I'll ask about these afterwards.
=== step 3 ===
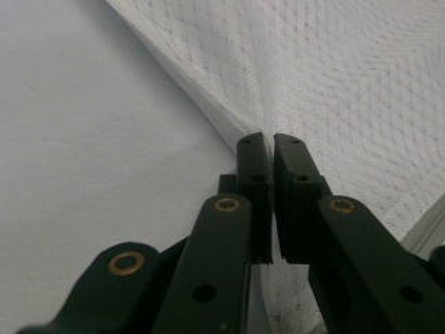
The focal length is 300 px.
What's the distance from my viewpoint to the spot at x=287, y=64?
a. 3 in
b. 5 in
b. 5 in
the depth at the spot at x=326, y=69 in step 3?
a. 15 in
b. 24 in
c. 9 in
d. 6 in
d. 6 in
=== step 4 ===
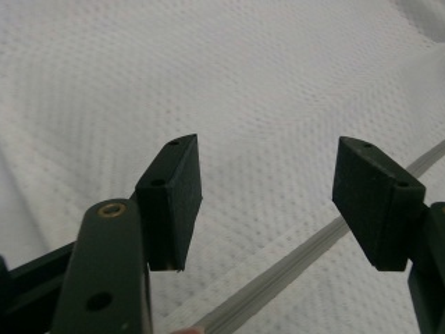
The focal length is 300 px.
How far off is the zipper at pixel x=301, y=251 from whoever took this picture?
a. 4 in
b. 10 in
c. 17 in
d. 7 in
d. 7 in
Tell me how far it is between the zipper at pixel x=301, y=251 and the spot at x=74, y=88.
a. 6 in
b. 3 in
a. 6 in
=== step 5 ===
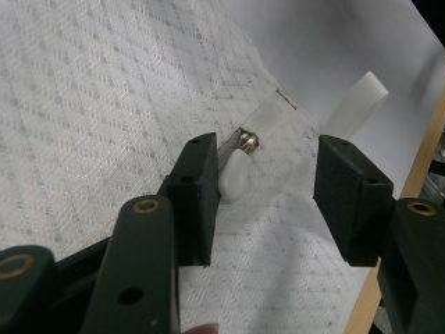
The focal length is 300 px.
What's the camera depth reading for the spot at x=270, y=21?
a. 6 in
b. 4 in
a. 6 in
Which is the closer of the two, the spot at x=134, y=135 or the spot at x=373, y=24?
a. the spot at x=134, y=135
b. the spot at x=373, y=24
a. the spot at x=134, y=135
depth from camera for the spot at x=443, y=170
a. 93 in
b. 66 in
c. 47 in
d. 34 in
c. 47 in
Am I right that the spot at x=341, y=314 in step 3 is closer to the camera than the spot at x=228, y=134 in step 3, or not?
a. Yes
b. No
a. Yes
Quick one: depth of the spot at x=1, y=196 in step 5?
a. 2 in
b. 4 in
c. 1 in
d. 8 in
b. 4 in
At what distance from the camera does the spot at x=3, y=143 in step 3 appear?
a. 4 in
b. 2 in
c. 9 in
a. 4 in
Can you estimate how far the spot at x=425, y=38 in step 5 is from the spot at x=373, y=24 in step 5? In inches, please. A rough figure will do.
2 in
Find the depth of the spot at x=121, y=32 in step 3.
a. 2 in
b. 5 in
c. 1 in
b. 5 in
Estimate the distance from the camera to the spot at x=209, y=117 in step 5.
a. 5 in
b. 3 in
a. 5 in
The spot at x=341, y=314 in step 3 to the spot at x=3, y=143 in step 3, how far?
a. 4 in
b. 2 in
a. 4 in
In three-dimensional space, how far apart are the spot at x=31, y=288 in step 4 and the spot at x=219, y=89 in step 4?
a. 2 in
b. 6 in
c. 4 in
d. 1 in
b. 6 in
